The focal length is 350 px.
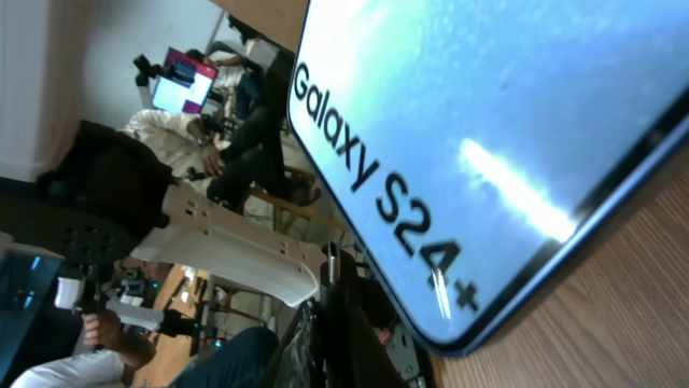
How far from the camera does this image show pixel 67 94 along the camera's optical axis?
213mm

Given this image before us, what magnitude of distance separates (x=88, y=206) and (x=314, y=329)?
0.246 meters

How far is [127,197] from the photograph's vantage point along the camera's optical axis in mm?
267

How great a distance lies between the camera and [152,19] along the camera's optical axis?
338.0 centimetres

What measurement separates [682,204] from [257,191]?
6.120 feet

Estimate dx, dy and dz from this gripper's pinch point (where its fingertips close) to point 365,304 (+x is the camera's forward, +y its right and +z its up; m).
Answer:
(0.359, 0.032, -0.111)

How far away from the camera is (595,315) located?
0.310m

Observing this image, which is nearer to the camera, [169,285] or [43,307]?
[169,285]

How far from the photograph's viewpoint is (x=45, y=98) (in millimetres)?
204

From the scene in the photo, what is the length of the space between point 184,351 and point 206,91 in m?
1.935

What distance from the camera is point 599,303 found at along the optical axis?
0.311 m

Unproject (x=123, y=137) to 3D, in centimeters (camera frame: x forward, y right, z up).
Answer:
(29.6, -18.6, 4.7)

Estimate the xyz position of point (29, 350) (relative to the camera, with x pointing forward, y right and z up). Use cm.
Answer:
(325.9, -293.0, -149.3)

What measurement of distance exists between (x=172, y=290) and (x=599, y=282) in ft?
6.757

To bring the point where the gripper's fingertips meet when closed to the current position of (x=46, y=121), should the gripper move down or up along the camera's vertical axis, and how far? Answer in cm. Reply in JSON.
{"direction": "up", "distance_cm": 7.8}

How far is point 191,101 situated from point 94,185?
2.629m

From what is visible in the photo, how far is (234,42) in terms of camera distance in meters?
3.622

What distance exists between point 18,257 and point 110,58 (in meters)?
2.141

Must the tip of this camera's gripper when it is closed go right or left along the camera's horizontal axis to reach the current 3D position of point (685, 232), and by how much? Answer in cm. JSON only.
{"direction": "right", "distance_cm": 27.9}

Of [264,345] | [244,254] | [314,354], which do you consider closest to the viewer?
[314,354]

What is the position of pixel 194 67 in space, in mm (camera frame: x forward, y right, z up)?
(2570, -1086, 923)

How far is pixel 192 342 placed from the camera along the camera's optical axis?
4.319 feet

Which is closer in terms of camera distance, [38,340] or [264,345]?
[264,345]

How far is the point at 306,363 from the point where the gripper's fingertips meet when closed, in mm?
35

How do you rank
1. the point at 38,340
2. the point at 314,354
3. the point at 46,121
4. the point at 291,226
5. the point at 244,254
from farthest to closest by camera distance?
1. the point at 38,340
2. the point at 291,226
3. the point at 244,254
4. the point at 46,121
5. the point at 314,354

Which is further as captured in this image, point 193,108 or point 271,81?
point 271,81

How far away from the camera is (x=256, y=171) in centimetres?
200.2
